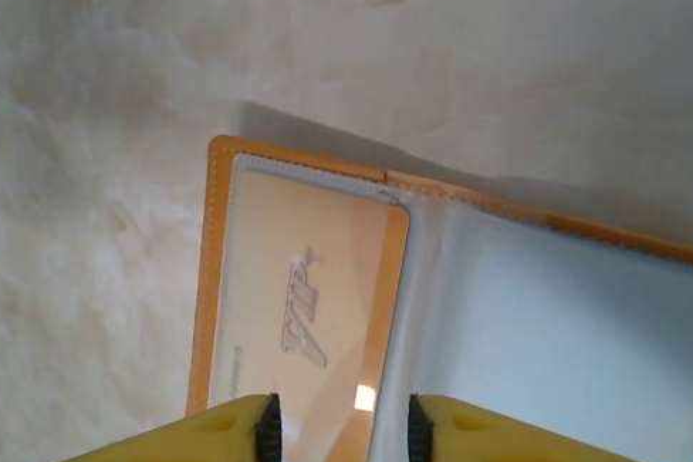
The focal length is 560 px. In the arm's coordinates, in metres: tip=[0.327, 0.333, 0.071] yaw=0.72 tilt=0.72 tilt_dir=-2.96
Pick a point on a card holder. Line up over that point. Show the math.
Card holder: pixel (456, 317)
Going straight down, the gripper lands at: (468, 342)
Gap right in the image ≈ -0.002 m
Gap up in the image ≈ 0.005 m
Image right, in the arm's axes = (cos(yaw), sin(yaw)) = (cos(0.72), sin(0.72)) = (0.752, 0.659)
Image up, in the arm's axes = (-sin(yaw), cos(yaw)) = (-0.659, 0.752)
Move = gap right × image right + gap up × image up = -0.002 × (0.752, 0.659) + 0.005 × (-0.659, 0.752) = (-0.005, 0.002) m
New position = tip + move = (0.327, 0.333) + (-0.005, 0.002) = (0.322, 0.335) m
Distance to move = √((-0.005)² + 0.002²) = 0.005 m
Already lined up (within 0.02 m)? 0.005 < 0.02, so yes
